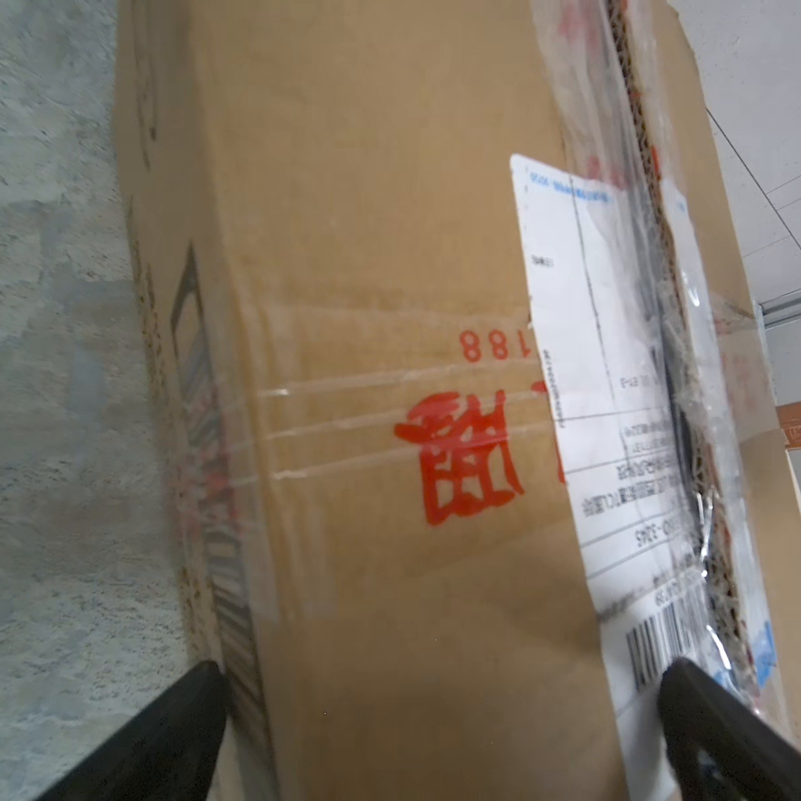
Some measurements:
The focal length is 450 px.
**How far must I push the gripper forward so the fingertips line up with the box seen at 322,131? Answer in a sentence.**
Measured along the approach axis, the fingertips are short of the box seen at 322,131 by 1.9 centimeters.

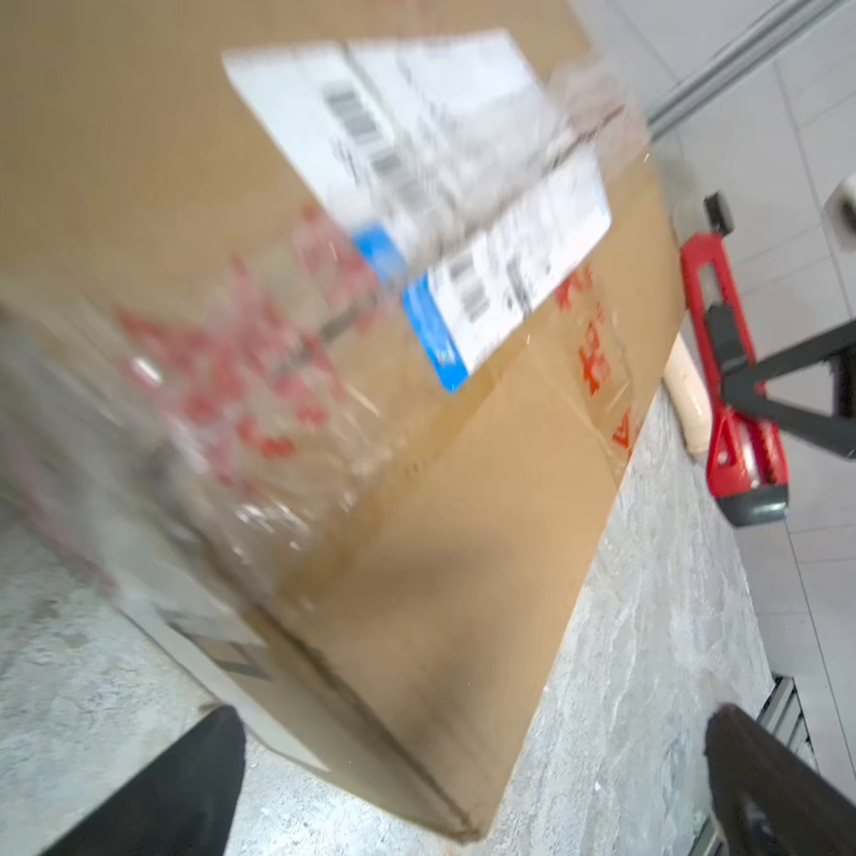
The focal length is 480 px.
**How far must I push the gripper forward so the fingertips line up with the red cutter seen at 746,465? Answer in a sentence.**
Measured along the approach axis, the fingertips are short of the red cutter seen at 746,465 by 16.6 centimeters.

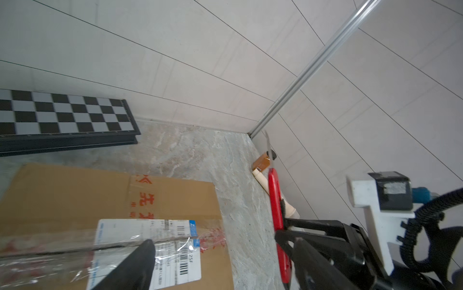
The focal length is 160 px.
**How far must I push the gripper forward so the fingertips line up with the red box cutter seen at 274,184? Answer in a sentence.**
Measured along the approach axis, the fingertips are short of the red box cutter seen at 274,184 by 11.7 centimeters.

